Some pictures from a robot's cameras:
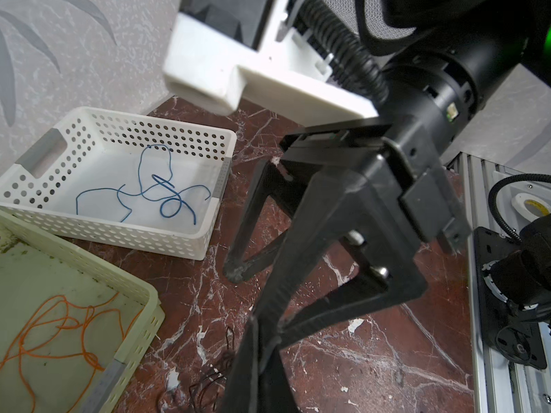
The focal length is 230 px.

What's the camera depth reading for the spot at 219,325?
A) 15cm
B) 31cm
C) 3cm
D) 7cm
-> B)
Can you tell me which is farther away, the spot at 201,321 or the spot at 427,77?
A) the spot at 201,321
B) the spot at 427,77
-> A)
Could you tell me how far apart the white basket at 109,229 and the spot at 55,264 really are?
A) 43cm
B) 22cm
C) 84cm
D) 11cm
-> D)
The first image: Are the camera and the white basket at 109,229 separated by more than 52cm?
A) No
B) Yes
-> A)
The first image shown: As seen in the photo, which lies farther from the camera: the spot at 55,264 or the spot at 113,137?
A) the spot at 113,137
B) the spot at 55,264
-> A)
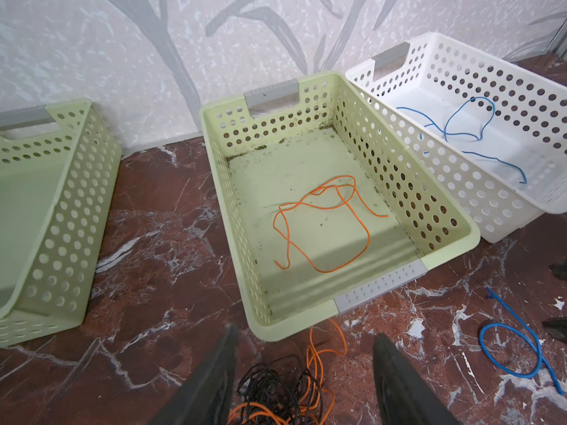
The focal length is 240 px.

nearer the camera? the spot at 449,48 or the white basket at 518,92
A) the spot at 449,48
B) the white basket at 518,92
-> B)
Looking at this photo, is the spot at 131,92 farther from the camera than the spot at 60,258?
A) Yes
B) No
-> A)
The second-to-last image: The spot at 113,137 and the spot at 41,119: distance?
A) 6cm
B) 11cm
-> B)
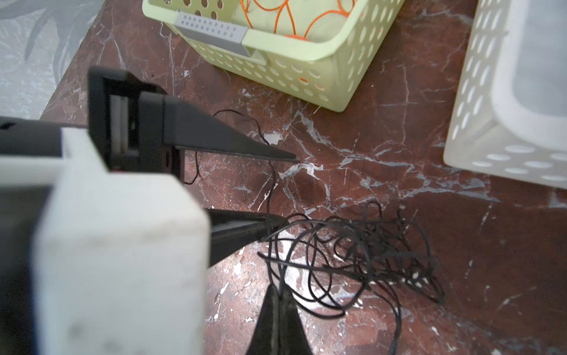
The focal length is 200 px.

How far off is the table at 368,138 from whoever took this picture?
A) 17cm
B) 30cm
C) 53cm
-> A)
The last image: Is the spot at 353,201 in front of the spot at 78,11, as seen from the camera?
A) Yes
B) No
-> A)
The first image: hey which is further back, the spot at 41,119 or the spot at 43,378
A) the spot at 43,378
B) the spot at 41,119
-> B)
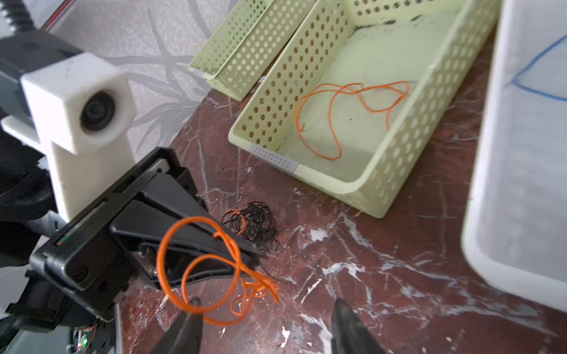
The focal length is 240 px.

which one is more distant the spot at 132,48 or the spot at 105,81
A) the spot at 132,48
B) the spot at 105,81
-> A)
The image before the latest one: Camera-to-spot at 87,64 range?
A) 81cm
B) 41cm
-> B)
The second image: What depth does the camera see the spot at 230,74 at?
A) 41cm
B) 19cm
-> A)
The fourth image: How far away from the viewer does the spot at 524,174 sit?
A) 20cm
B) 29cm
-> A)
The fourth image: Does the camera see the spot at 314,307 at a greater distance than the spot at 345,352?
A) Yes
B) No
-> A)
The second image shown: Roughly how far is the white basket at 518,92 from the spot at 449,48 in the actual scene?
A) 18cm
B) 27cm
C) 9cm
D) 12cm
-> D)
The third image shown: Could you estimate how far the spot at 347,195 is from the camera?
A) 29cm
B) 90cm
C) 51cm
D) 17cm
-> D)
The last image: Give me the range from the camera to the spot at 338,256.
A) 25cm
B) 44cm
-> A)
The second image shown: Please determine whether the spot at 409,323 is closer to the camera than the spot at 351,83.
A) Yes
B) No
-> A)
